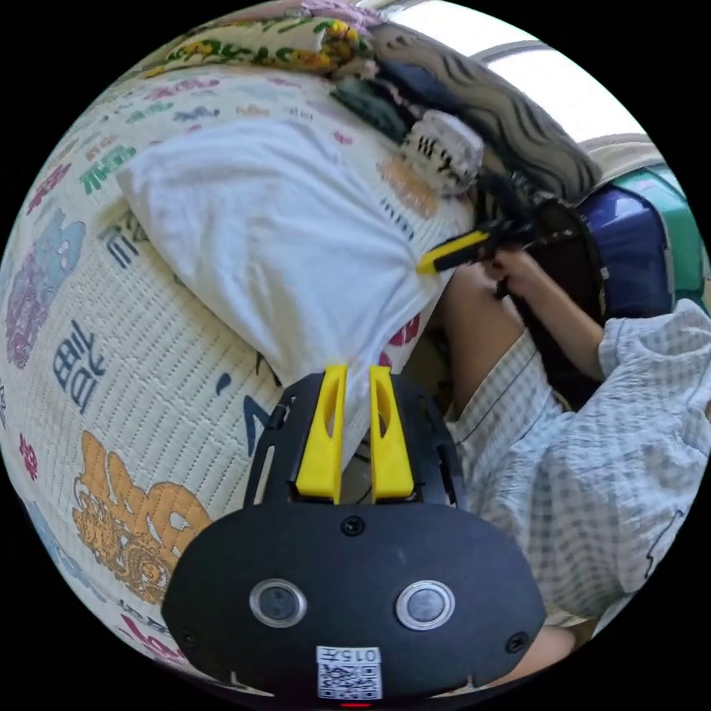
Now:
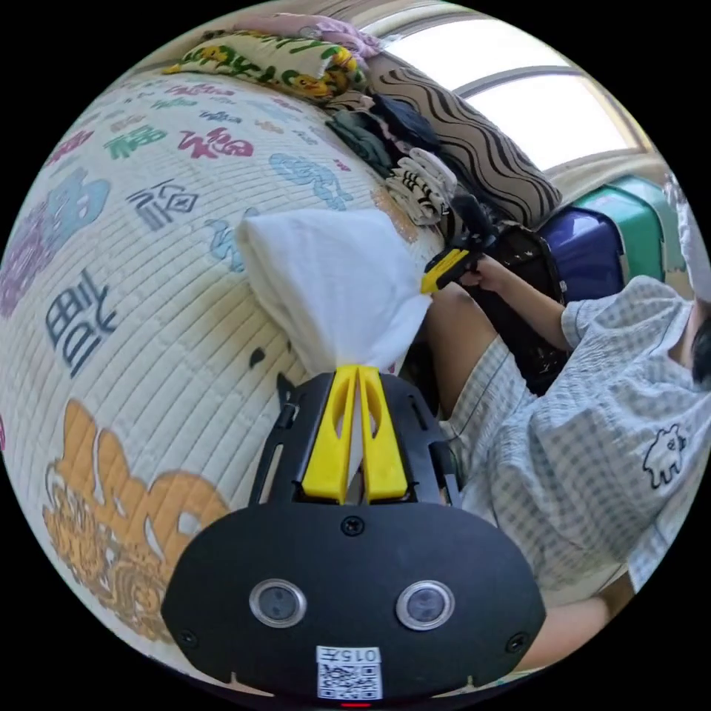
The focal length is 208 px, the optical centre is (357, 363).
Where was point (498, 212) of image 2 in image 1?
[533, 182]
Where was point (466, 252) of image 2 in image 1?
[486, 236]
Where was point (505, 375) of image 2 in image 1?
[525, 383]
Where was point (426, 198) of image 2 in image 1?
[447, 166]
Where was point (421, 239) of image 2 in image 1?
[441, 212]
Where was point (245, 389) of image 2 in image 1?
[214, 414]
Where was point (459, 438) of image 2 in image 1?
[462, 445]
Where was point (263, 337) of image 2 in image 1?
[228, 362]
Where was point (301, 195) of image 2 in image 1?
[280, 184]
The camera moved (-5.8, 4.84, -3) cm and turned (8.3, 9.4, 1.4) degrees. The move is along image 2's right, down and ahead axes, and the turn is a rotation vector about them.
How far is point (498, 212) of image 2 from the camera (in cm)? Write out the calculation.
In image 1: (533, 182)
Lens distortion: too large to triangulate
Estimated depth: about 74.7 cm
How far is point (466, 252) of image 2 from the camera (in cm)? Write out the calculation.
In image 1: (486, 236)
Lens distortion: too large to triangulate
Estimated depth: about 30.0 cm
